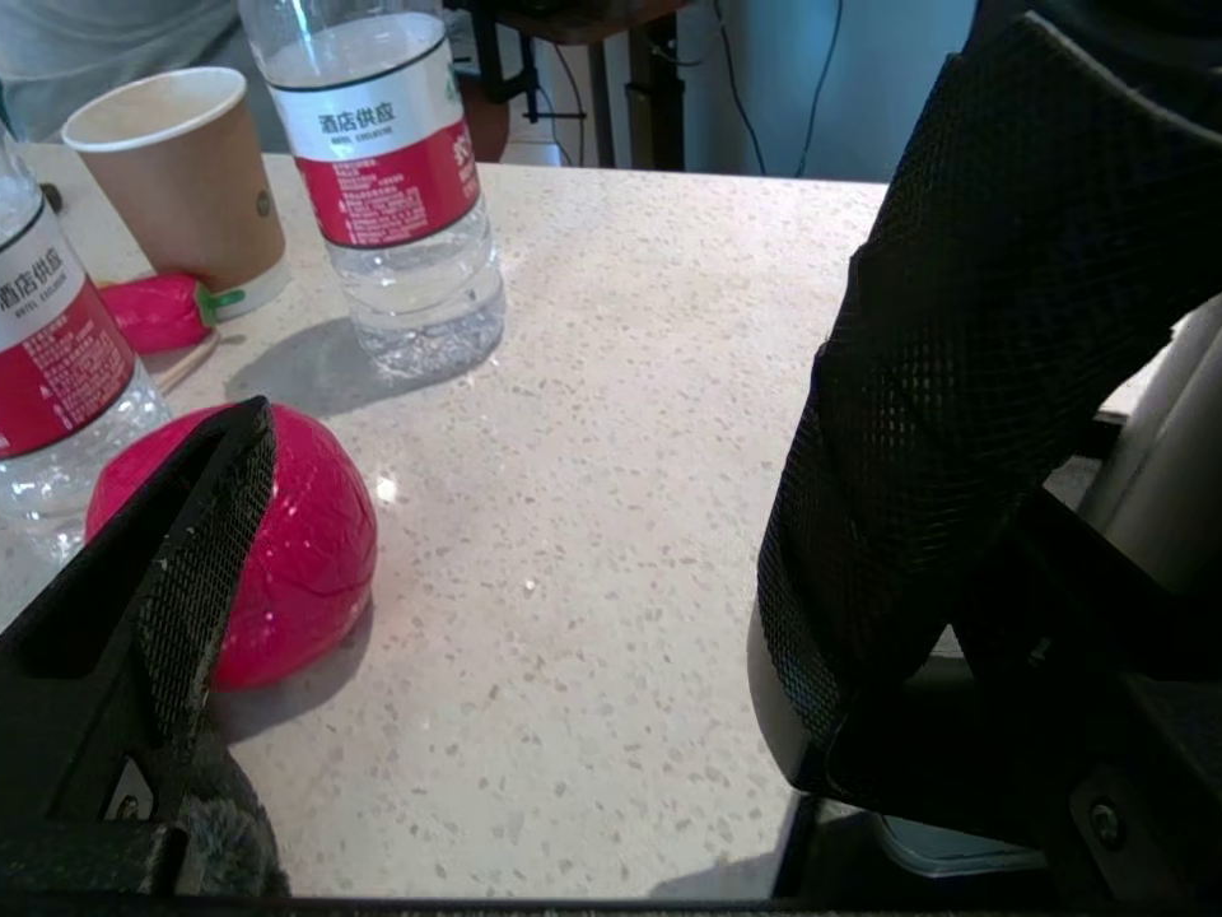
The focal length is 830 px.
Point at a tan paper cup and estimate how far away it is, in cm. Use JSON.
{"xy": [177, 177], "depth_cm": 34.6}
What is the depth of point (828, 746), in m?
0.120
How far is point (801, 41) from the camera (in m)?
1.418
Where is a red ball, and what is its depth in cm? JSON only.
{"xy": [304, 562], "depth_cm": 21.1}
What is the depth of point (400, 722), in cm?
23.2
